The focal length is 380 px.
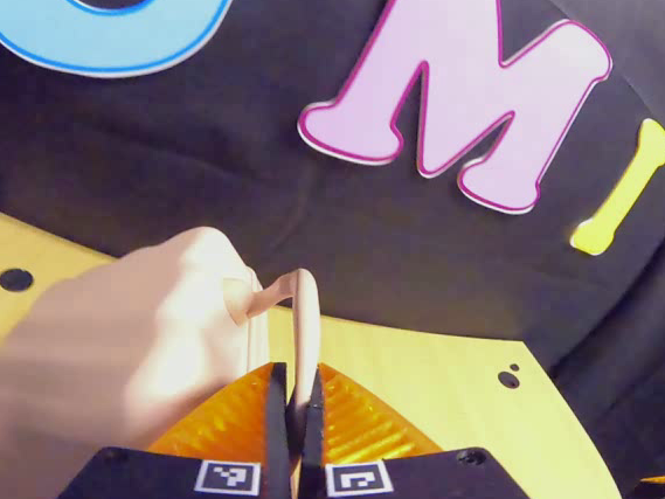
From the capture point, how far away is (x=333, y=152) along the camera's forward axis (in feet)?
1.302

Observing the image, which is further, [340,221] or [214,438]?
[340,221]

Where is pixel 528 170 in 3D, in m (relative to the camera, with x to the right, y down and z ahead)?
(0.265, -0.109, 0.440)

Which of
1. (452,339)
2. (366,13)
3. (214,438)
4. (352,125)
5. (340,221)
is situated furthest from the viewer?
(452,339)

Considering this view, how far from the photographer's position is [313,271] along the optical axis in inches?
21.87

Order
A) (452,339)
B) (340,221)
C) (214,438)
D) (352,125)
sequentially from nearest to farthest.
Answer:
1. (214,438)
2. (352,125)
3. (340,221)
4. (452,339)

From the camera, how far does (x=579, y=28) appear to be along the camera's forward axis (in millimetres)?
316

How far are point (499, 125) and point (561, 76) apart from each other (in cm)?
12.1

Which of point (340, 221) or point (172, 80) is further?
point (340, 221)

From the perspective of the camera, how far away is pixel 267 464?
7.7cm

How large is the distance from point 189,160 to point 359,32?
244 mm

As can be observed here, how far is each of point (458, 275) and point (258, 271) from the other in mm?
315

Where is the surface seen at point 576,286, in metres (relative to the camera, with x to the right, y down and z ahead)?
(0.507, 0.109, 0.659)

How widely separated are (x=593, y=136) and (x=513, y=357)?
1.824 feet

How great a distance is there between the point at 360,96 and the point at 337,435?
355mm

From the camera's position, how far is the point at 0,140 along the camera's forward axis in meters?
0.328

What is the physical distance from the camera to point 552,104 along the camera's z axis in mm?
383

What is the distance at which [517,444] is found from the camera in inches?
20.64

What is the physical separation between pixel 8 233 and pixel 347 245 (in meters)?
0.576

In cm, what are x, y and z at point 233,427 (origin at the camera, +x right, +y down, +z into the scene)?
(-2.7, 6.0, 9.5)

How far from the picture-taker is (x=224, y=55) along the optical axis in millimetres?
305

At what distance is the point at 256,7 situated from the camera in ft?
0.914
